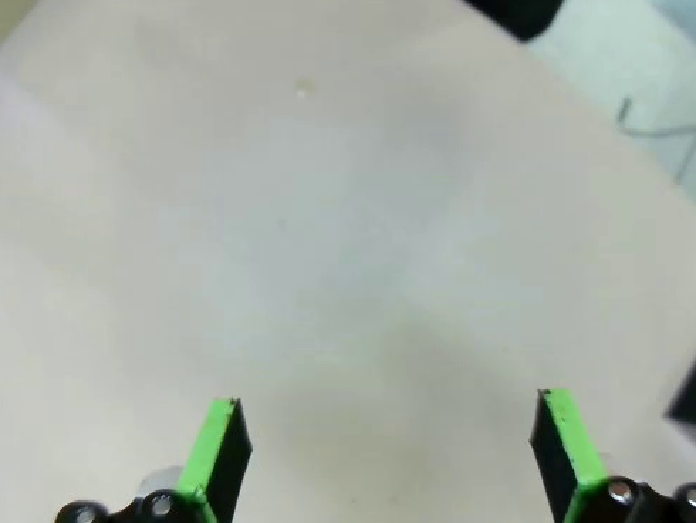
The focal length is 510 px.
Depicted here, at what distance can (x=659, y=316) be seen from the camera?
1.095 feet

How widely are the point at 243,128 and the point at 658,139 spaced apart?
1.389 metres

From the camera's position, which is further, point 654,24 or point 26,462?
point 654,24

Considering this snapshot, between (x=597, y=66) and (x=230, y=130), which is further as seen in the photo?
(x=597, y=66)

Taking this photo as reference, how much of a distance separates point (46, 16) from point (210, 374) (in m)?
0.320

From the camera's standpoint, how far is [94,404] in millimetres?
321

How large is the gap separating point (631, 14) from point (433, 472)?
1608 millimetres

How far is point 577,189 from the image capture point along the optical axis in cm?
34.0

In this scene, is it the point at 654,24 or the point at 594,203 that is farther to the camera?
the point at 654,24

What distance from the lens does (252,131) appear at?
0.338 metres

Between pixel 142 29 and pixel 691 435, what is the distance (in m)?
0.524

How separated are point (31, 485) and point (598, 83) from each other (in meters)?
1.538

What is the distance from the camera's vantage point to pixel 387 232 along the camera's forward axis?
0.335 meters

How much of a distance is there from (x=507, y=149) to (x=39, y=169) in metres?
0.339

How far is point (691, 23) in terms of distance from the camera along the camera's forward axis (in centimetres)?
134.2

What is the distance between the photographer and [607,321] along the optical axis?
33.3 centimetres

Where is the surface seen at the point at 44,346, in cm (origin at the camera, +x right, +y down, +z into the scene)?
(-21.7, 5.9, 32.3)

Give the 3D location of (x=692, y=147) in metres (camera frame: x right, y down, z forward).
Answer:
(1.036, -0.354, 1.295)

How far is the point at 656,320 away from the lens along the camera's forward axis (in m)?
0.334

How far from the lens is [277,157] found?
337 millimetres

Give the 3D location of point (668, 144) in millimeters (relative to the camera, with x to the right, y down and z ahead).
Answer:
(938, -352, 1293)
